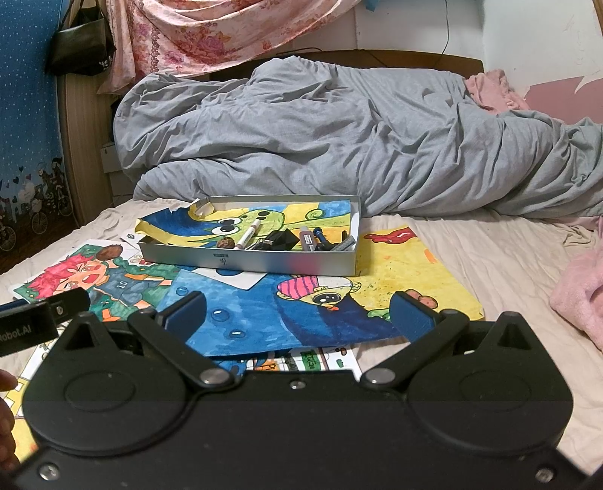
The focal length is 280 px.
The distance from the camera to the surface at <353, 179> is 0.552 meters.
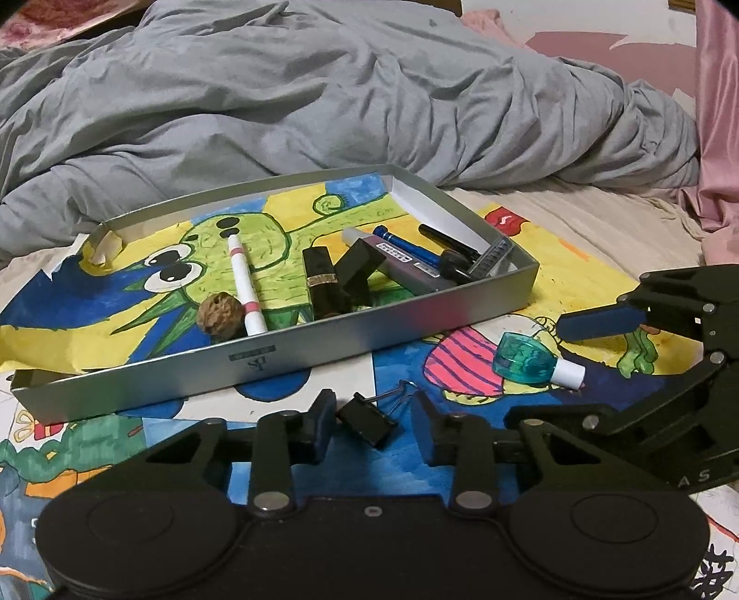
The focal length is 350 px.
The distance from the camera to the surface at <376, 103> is 0.363 meters.
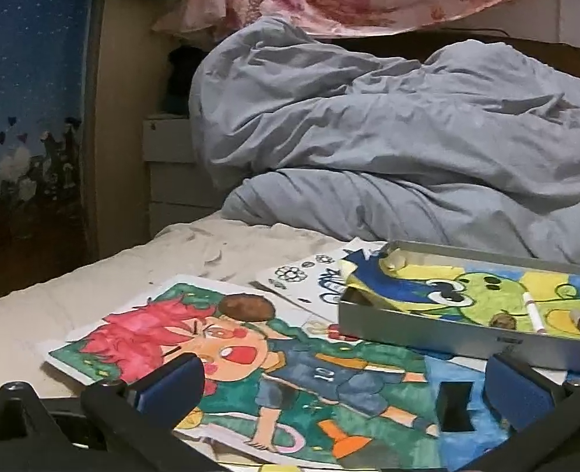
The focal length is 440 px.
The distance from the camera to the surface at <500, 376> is 0.119 meters.
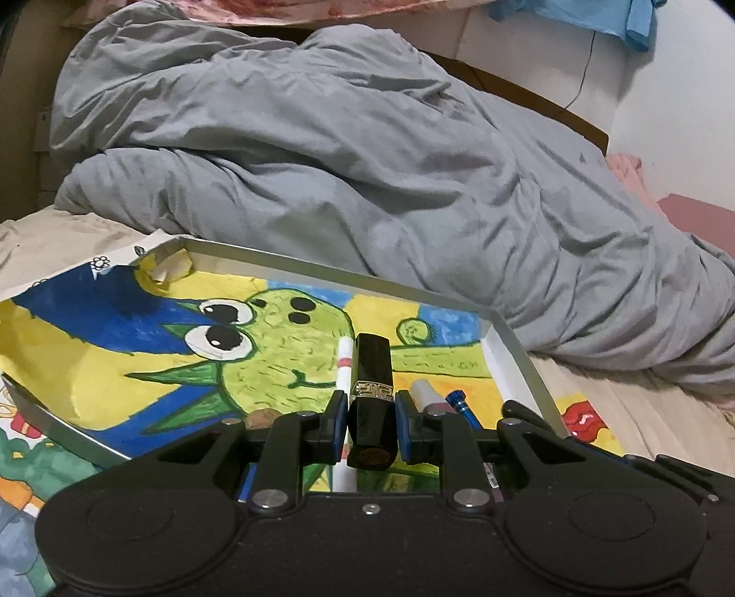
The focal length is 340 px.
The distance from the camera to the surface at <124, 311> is 0.222 meters.
